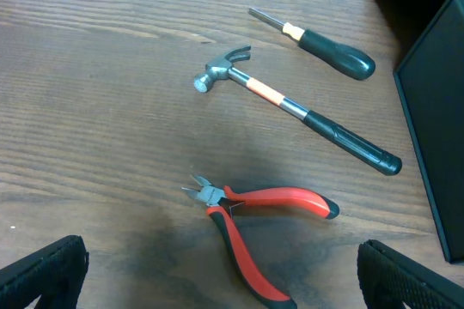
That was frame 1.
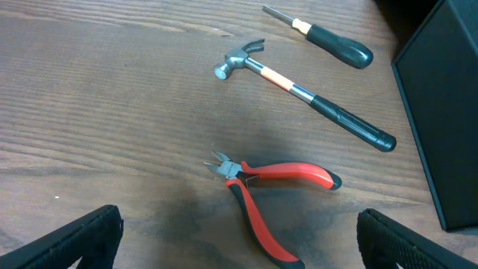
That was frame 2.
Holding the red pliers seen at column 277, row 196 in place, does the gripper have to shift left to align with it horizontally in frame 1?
No
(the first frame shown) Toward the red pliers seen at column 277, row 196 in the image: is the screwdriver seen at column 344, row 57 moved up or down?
Down
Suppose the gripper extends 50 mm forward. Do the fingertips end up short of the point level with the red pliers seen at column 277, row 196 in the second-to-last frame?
Yes
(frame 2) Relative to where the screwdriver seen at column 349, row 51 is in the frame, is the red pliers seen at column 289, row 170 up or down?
Down
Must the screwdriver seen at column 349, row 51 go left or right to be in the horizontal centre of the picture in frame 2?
Left
